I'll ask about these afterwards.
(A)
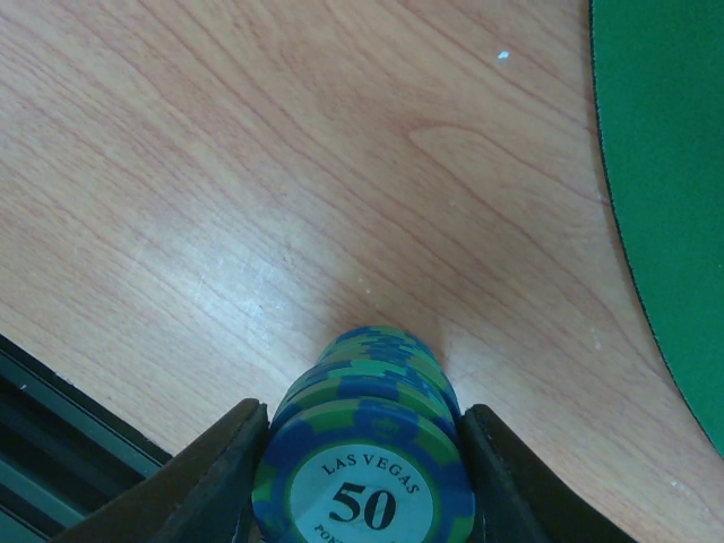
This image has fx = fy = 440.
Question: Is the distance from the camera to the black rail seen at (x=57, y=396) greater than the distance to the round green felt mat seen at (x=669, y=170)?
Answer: Yes.

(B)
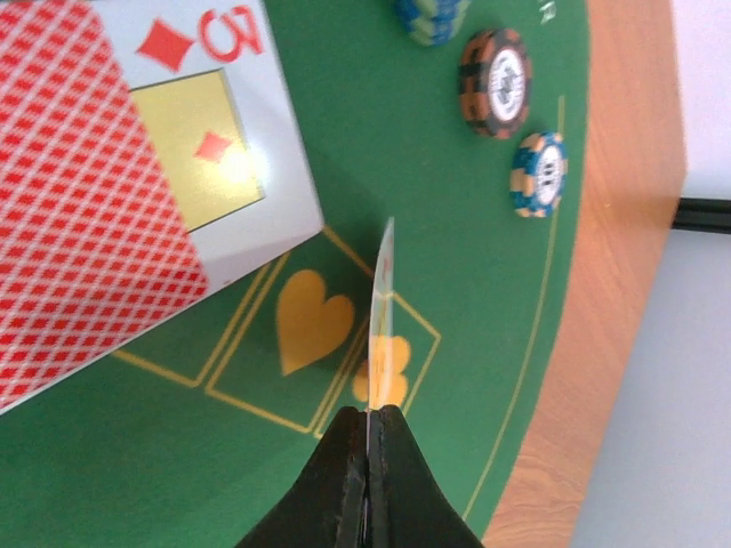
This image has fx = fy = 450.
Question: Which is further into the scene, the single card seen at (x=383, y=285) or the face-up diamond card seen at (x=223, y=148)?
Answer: It would be the single card.

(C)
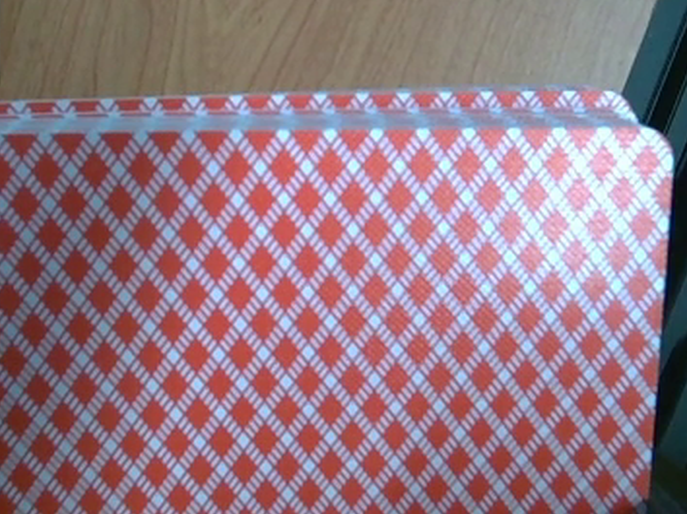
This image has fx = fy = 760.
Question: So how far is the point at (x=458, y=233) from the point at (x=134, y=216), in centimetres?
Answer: Straight line: 2.7 cm.

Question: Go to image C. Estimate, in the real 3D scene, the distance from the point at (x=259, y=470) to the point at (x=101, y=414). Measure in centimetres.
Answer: Around 1.5 cm, point to point.

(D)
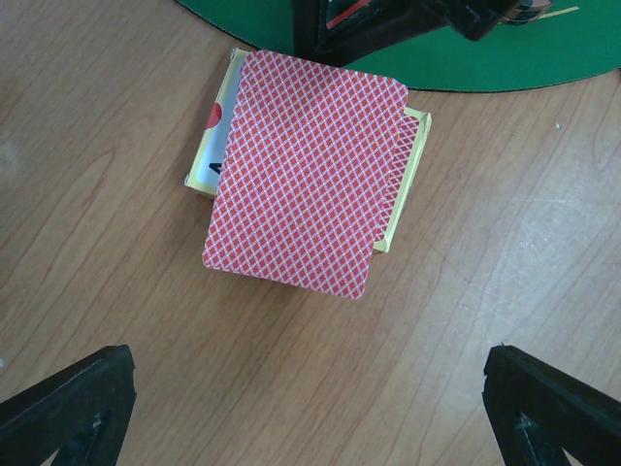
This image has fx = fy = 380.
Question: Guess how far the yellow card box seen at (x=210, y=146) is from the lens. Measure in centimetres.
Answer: Estimated at 16.0 cm.

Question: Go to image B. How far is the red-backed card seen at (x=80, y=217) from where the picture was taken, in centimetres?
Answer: 8.6 cm or so.

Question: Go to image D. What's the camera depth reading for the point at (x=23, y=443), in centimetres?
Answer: 6.1 cm.

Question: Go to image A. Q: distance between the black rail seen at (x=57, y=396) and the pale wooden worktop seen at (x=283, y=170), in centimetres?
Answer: Just about 12.9 cm.

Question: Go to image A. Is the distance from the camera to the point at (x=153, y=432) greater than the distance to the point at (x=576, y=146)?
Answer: Yes.

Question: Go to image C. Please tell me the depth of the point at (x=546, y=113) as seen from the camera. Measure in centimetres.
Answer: Maybe 6.8 cm.

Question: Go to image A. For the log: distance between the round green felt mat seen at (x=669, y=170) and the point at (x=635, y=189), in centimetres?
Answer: Around 0.9 cm, point to point.

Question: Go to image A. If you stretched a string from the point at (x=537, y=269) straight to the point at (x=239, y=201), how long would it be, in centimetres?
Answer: About 8.5 cm apart.

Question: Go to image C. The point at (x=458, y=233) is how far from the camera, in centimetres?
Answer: Maybe 6.5 cm.

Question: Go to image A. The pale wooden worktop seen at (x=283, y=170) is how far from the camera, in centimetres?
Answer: It's about 12.1 cm away.

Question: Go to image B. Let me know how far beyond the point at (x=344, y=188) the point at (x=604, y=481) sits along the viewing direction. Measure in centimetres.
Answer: The gap is 34.3 cm.

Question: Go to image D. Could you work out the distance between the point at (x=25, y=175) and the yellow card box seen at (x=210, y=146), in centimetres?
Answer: They're about 9.4 cm apart.

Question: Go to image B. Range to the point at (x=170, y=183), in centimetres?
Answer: About 9.7 cm.

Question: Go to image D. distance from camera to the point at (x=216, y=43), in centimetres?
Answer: The point at (x=216, y=43) sits about 18.6 cm away.

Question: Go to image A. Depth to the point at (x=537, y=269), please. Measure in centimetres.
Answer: It's 12.1 cm away.

